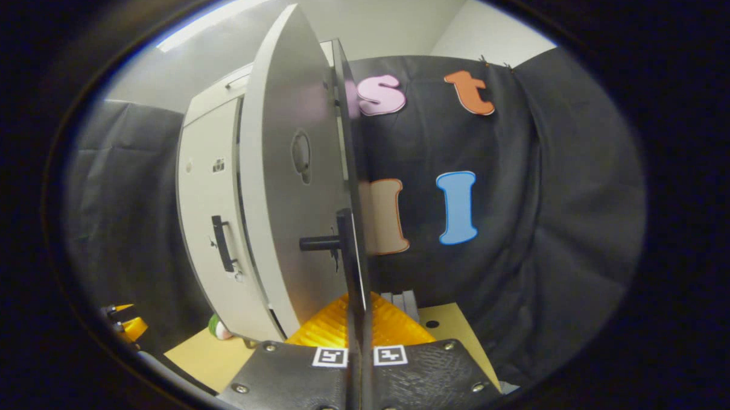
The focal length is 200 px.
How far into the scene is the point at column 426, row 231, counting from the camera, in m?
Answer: 0.466 m
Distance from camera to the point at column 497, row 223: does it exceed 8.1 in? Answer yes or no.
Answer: yes
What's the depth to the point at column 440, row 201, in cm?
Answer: 45.6 cm
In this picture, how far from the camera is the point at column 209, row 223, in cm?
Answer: 13.3 cm
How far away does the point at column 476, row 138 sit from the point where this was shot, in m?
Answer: 0.433 m
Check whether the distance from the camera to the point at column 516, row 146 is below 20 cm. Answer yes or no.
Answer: no
